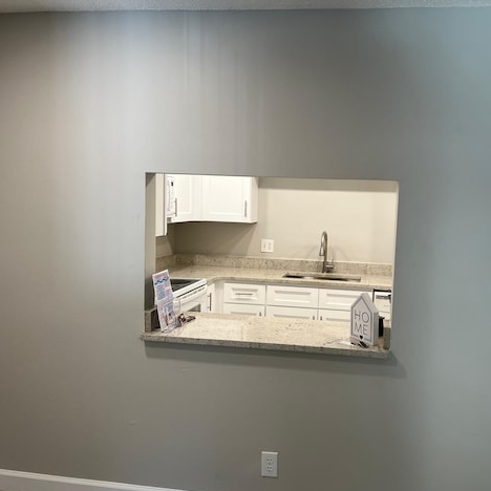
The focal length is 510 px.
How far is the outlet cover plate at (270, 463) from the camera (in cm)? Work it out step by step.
Opposite edges: (269, 451), (268, 477)
Actual span ≈ 12.8 cm
Span in pixels = √((269 - 268)² + (477 - 451)²) = 26 px
Depth = focal length × actual span / span in pixels = 510 × 12.8 / 26 = 251.1 cm
